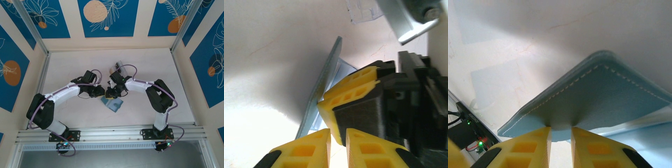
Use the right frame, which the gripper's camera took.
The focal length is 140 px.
### How far is point [567, 42] located from the card holder at [602, 96] (inches)? Digits only.
2.2

### Estimate the real-world distance between point [568, 6] and point [546, 24]. Give it in inches. Digits only.
1.0

### the depth at the card holder at [602, 96] (inches)? Digits only.
2.6

### Point [555, 123] is how far from the camera (inches)? Digits only.
3.5

### Depth reading at point [630, 149] (inches)? Digits only.
2.5

### how far apart point [555, 123] and point [513, 113]
Give it in inches. Digits only.
5.4

